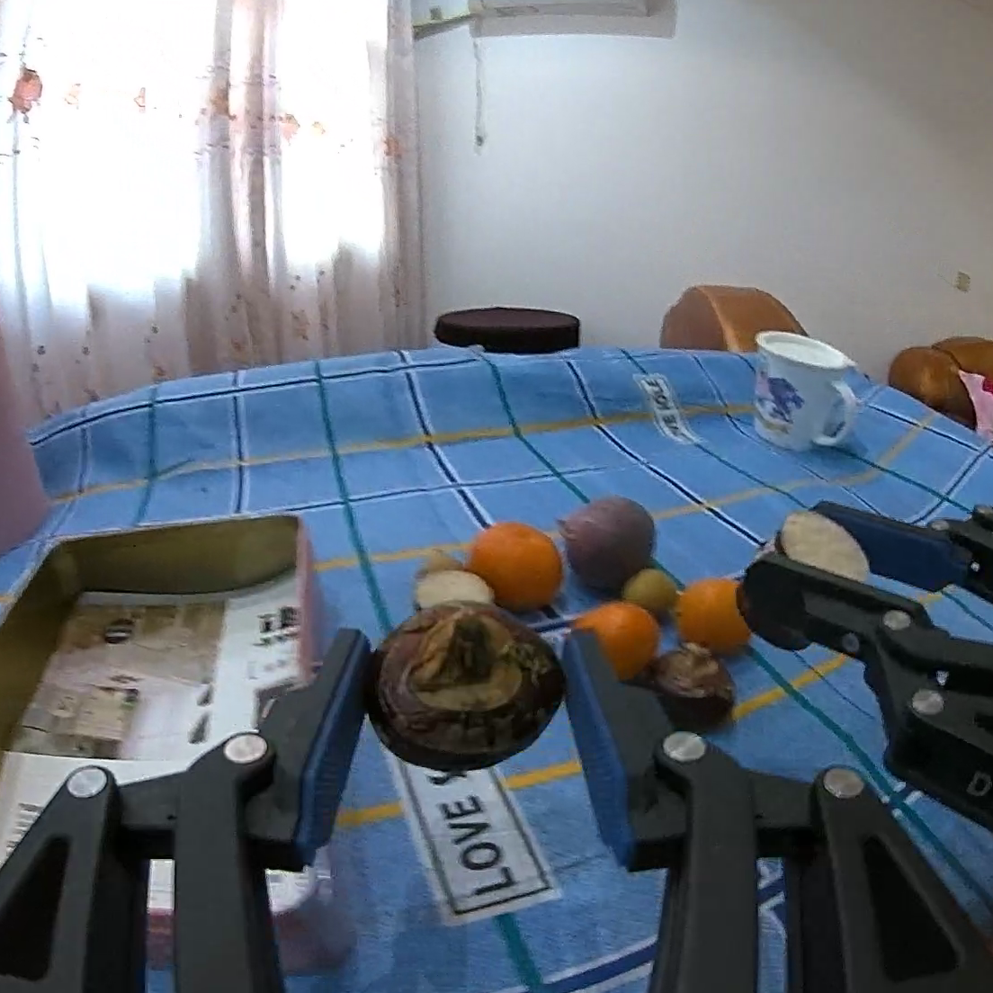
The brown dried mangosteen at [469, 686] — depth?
4.1 in
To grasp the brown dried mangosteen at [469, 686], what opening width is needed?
1.4 in
